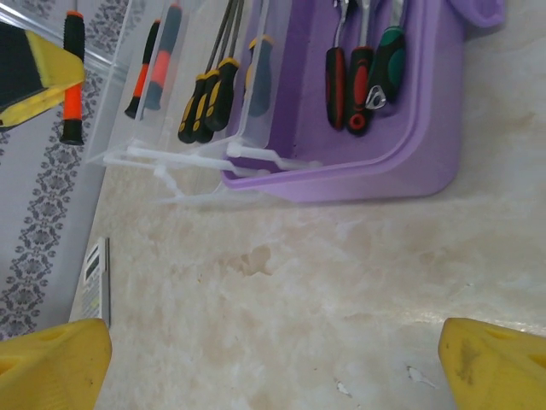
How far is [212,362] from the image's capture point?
31.6 cm

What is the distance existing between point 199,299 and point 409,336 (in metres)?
0.23

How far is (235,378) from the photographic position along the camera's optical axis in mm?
289

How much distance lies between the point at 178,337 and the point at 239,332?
0.10m

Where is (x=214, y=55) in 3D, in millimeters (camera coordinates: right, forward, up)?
(-52, 297, 136)

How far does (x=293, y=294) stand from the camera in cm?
26.7

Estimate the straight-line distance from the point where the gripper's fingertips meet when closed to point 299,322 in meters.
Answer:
0.17

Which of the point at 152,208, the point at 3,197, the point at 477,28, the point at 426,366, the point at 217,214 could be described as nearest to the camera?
the point at 426,366

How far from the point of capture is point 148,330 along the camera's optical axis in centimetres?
41.6

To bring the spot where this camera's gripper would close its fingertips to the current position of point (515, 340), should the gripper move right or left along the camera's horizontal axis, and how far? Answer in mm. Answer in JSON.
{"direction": "right", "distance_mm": 54}

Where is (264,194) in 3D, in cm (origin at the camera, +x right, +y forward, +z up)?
(-0.9, 32.4, 1.4)

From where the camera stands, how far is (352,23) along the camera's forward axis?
0.28 metres

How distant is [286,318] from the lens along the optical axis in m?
0.27

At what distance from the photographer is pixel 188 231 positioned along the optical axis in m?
0.41

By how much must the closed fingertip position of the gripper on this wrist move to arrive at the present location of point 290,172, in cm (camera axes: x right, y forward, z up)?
(1.0, 10.5, 5.6)

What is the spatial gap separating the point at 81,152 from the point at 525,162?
2.669 feet

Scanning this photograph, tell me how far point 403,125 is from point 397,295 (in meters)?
0.12

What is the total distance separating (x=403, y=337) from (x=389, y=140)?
0.13 metres

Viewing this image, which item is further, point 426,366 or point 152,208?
point 152,208

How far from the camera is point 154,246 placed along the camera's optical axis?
0.46m

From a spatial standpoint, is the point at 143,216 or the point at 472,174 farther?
the point at 143,216

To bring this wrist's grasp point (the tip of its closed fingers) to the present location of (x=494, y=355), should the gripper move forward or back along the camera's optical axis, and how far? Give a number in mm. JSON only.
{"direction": "back", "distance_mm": 21}

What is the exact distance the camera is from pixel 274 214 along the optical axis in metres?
0.31

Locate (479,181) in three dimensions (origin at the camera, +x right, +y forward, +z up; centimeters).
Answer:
(11.8, 19.2, 1.6)

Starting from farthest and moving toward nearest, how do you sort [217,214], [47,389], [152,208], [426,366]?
[152,208] → [217,214] → [426,366] → [47,389]

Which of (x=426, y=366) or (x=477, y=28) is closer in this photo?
(x=426, y=366)

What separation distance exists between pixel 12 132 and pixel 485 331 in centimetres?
84.1
